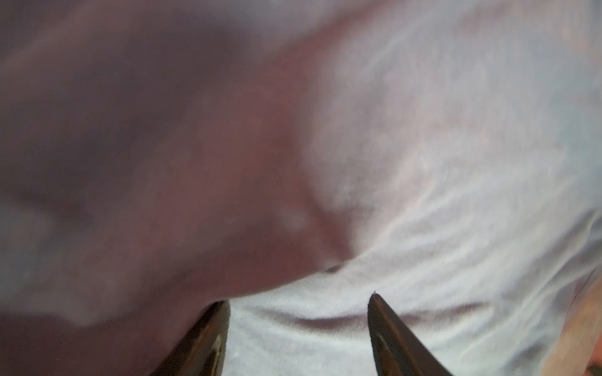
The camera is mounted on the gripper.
To land the fingertips on the cloth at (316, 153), translate the gripper 8 millimeters to the right, 56 millimeters up and 32 millimeters forward.
